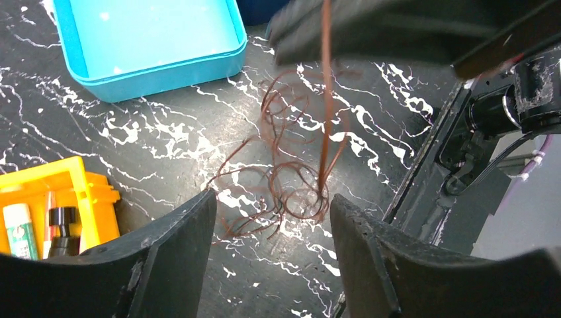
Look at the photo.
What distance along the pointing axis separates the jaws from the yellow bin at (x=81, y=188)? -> ~57 mm
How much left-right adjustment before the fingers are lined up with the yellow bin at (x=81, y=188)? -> 166 mm left
